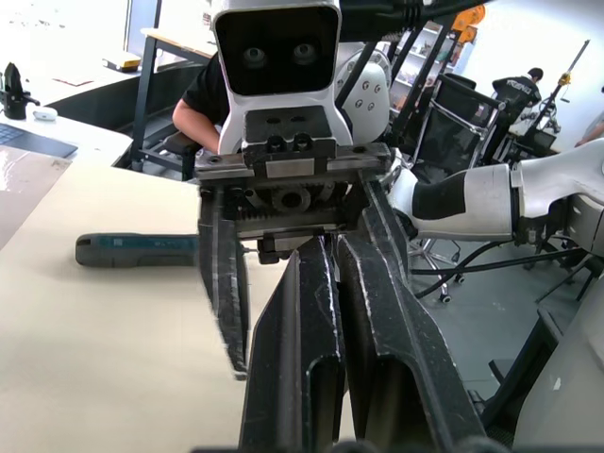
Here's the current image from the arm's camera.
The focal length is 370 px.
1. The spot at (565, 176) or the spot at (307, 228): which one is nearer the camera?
the spot at (307, 228)
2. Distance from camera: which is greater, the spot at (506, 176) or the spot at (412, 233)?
the spot at (412, 233)
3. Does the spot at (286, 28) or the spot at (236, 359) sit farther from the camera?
the spot at (286, 28)
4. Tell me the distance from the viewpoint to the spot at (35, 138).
approximately 0.863 m
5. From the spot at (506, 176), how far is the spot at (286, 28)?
approximately 0.251 m
